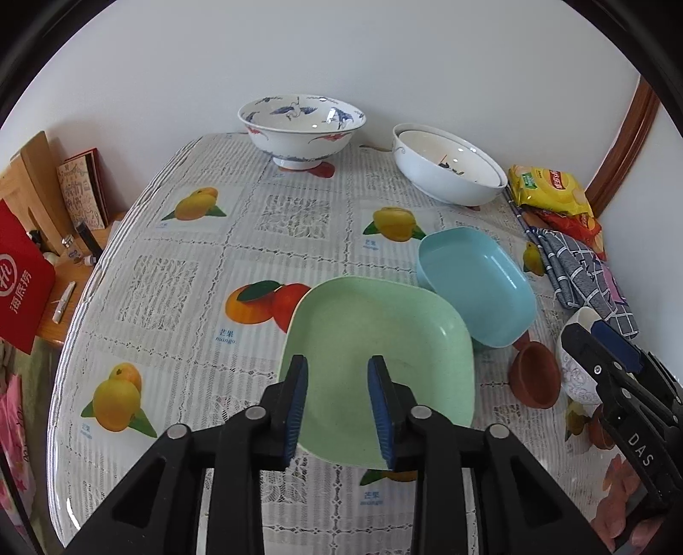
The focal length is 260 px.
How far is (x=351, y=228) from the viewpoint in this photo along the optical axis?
28.9cm

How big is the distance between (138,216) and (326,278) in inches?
10.58

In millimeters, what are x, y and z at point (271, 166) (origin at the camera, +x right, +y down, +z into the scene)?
(-97, -193, 346)

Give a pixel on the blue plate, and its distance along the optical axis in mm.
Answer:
(476,284), 272 mm

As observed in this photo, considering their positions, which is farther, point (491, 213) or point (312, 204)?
point (491, 213)

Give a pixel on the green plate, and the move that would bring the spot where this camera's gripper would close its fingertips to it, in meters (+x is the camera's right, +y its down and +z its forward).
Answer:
(416, 349), offset (0.067, 0.009, 0.081)

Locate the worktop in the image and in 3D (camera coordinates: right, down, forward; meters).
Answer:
(170, 277), at (-0.166, -0.020, 0.225)

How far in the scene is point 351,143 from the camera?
42.1 cm

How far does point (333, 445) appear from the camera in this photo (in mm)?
159

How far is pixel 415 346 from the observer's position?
0.21 meters

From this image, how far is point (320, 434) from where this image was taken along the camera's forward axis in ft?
0.54

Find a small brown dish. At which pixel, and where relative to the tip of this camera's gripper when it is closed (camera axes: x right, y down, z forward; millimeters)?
(535, 375), offset (207, 47, 76)

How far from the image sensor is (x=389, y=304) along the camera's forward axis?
0.719 ft

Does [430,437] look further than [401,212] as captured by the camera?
No

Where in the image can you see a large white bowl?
[448, 169]

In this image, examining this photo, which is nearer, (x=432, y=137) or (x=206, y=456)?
(x=206, y=456)

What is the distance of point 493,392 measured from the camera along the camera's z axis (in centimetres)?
21.0

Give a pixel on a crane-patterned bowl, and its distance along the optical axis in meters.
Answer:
(301,125), 0.373 meters

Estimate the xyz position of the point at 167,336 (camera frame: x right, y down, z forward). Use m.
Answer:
(-0.149, 0.034, 0.194)

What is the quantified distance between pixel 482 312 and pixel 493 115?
1.375ft

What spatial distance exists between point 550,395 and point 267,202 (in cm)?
38.7

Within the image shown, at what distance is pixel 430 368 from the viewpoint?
203 mm
